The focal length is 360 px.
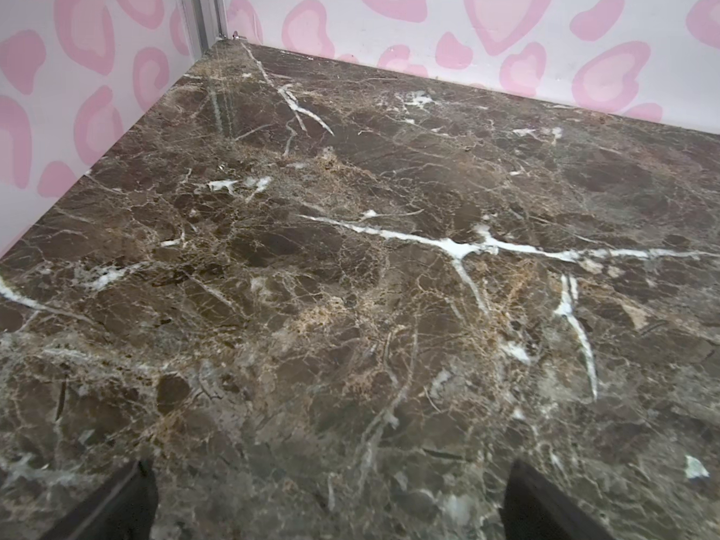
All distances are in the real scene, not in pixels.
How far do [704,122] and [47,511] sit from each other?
0.537 meters

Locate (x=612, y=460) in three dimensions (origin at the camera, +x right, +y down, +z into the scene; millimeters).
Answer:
(111, 79, 171)

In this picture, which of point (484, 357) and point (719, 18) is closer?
point (484, 357)

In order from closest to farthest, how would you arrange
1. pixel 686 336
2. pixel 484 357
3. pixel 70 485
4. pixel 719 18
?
1. pixel 70 485
2. pixel 484 357
3. pixel 686 336
4. pixel 719 18

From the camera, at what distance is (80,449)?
0.468 feet

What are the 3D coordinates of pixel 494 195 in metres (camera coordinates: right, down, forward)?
(0.094, -0.050, 0.269)

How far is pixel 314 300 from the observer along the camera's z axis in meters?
0.200

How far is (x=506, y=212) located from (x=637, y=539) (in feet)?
0.568

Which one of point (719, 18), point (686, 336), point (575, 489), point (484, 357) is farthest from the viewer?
point (719, 18)

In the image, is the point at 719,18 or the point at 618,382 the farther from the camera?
the point at 719,18

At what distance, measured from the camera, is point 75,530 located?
0.212 feet

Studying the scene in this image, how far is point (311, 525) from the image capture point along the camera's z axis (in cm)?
14.0

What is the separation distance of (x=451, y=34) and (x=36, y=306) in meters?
0.379

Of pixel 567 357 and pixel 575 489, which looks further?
pixel 567 357

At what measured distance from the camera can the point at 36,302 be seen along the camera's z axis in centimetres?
17.8

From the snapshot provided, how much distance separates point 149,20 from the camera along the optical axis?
0.311 metres

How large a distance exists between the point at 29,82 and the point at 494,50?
377mm

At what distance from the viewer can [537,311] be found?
0.214 m

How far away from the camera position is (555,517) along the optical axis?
8.1cm

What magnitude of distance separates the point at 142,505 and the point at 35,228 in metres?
0.209

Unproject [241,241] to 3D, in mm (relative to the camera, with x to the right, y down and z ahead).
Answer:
(-74, -16, 217)

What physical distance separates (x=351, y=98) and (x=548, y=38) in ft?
0.589

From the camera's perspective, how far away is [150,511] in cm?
8.6
